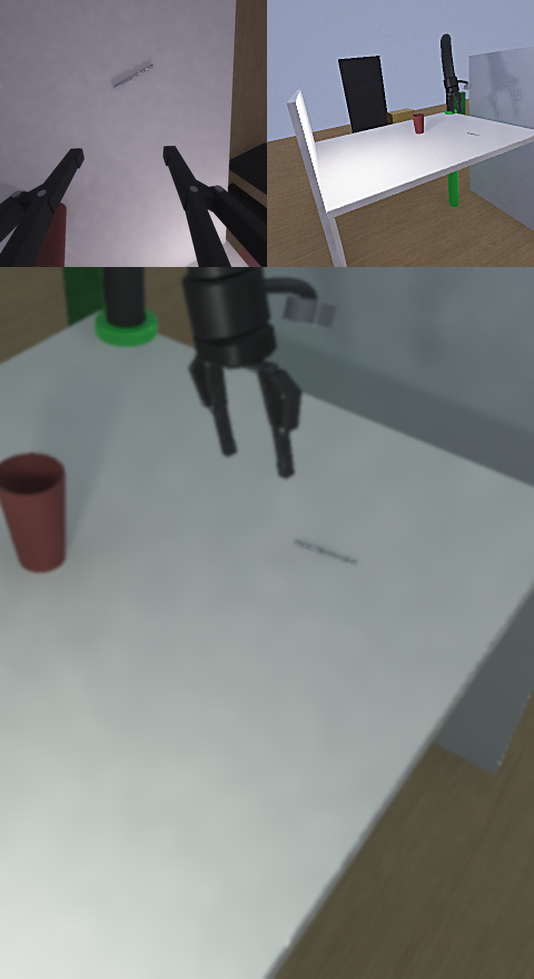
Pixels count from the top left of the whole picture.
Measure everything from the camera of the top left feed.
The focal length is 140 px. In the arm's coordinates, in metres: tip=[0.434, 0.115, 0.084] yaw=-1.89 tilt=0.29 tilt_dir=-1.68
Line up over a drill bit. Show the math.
Drill bit: pixel (131, 77)
Spot straight below the gripper: (107, 117)
Error right in the picture ≈ 0.042 m
Error up in the picture ≈ 0.064 m
Picture right, in the arm's axes = (cos(yaw), sin(yaw)) = (cos(-1.89), sin(-1.89)) = (-0.314, -0.949)
Picture up, in the arm's axes = (-sin(yaw), cos(yaw)) = (0.949, -0.314)
Move = error right * picture right + error up * picture up = 0.042 * (-0.314, -0.949) + 0.064 * (0.949, -0.314) = (0.048, -0.060) m
Target = tip + move = (0.434, 0.115) + (0.048, -0.060) = (0.482, 0.055) m
Distance to move = sqrt(0.048^2 + (-0.060)^2) = 0.077 m
Lined up before the move (within 0.02 m)? 0.077 >= 0.02, so no
